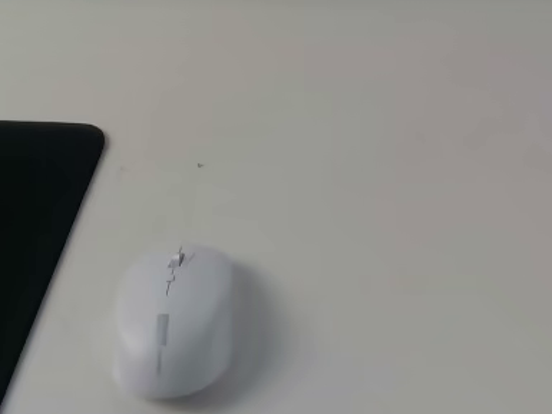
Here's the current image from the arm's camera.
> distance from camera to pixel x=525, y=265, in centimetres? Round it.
Somewhere near 46 centimetres.
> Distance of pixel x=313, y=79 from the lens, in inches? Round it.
That's 22 inches.
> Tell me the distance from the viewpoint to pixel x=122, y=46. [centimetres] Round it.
Pixel x=122, y=46 sits about 61 centimetres away.
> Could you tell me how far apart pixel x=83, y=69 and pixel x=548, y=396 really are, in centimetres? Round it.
Looks like 36 centimetres.
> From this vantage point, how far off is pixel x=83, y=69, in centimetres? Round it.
That's 59 centimetres.
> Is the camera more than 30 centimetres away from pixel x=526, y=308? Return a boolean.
True
